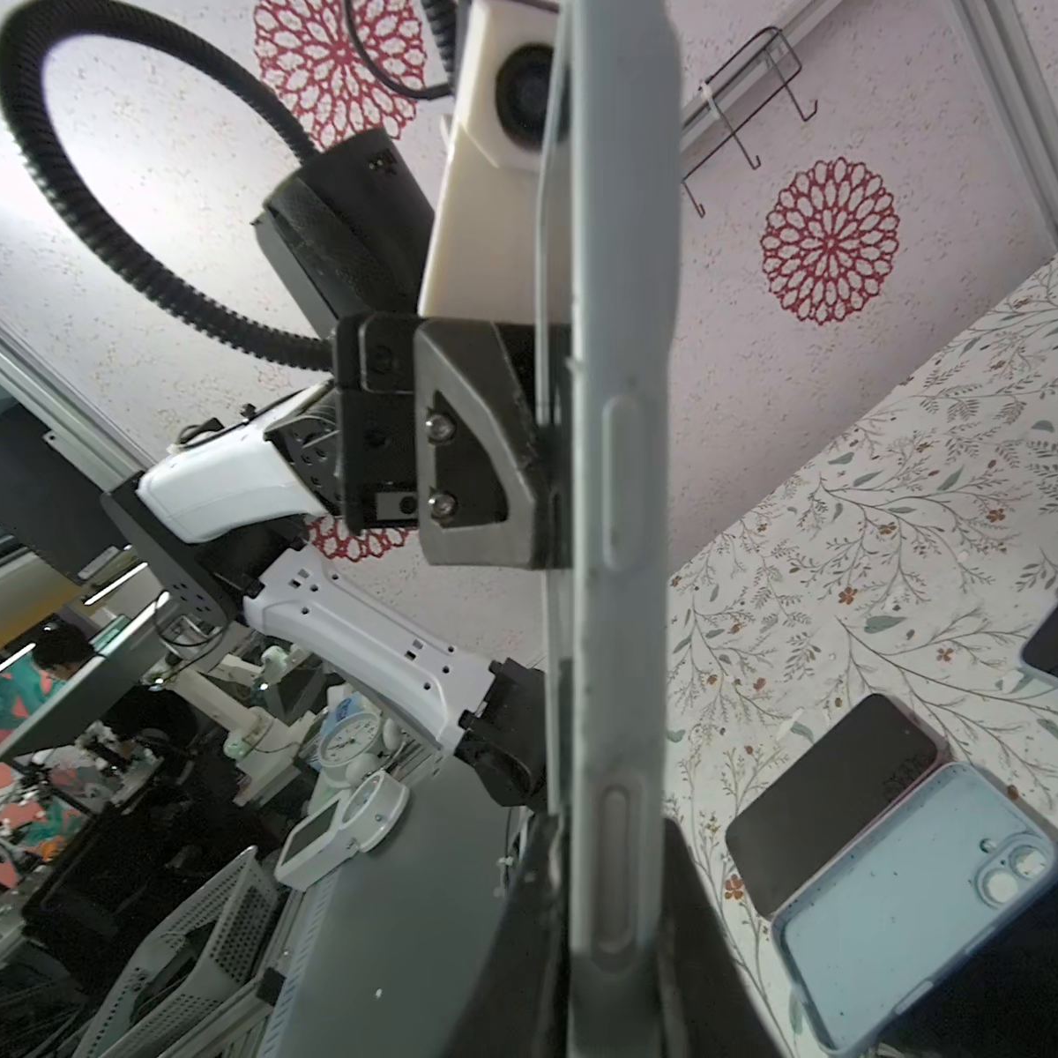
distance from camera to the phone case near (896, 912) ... 314 millimetres.
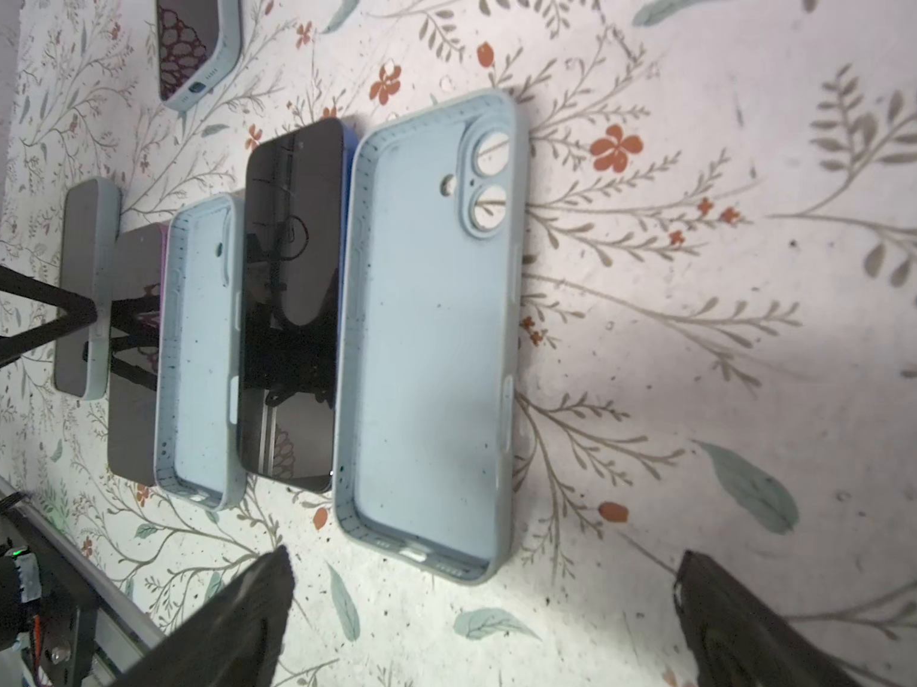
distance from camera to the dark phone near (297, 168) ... 177 millimetres.
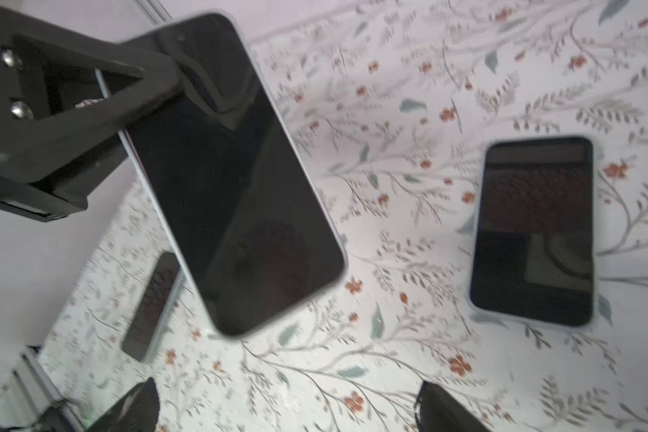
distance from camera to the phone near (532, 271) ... 214 millimetres.
